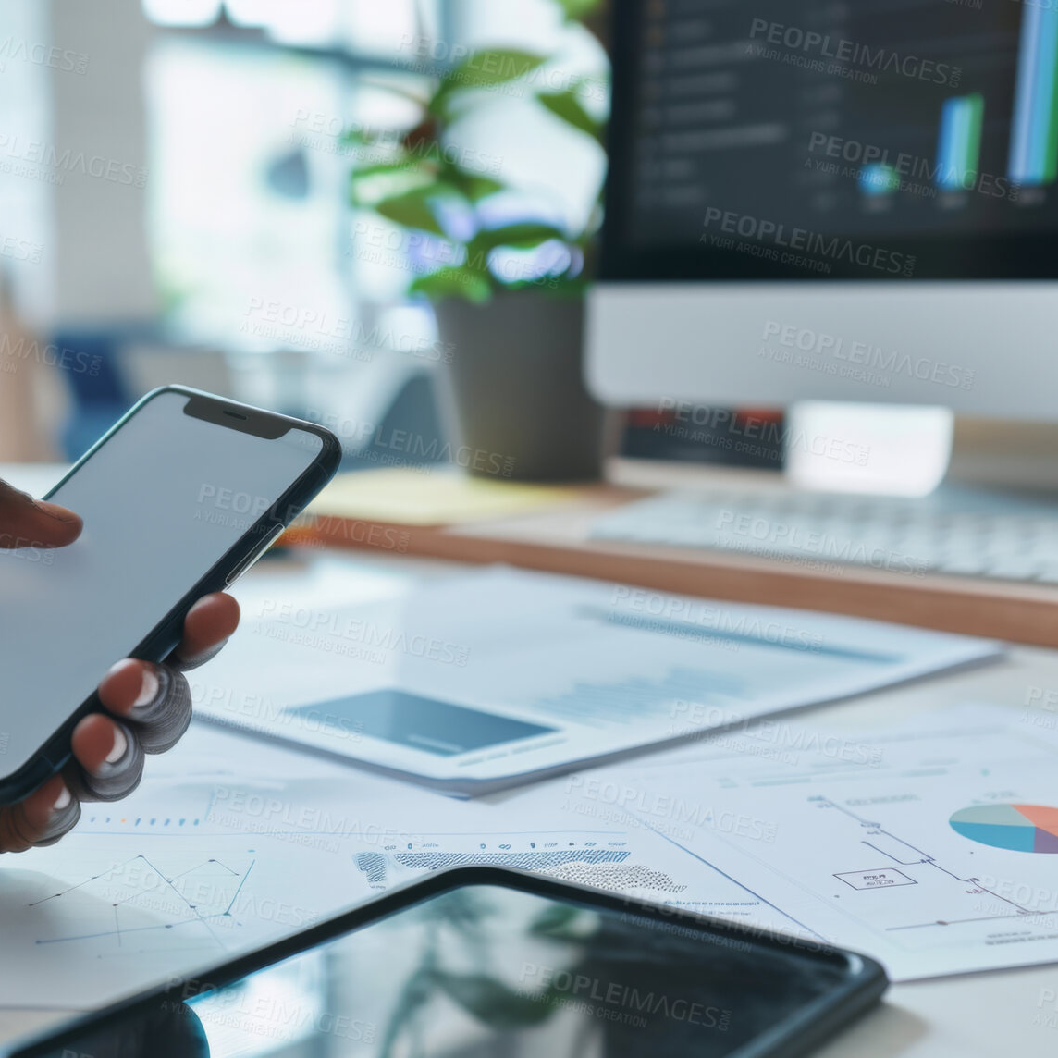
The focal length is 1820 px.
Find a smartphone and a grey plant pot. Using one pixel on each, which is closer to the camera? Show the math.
Smartphone: at (89, 590), depth ~ 53.1 cm
Grey plant pot: at (522, 387), depth ~ 112.8 cm
Compare the depths: 53.1 < 112.8
Closer to the camera: smartphone
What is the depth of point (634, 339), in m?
1.02
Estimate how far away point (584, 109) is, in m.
1.11
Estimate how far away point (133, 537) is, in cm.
54.1
